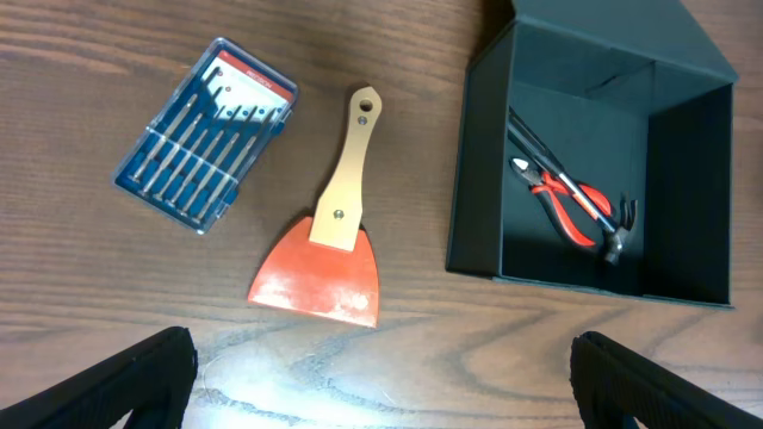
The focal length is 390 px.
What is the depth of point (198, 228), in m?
0.273
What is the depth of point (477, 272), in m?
0.267
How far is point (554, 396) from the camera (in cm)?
33.0
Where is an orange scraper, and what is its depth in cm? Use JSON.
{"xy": [316, 279], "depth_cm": 28.4}
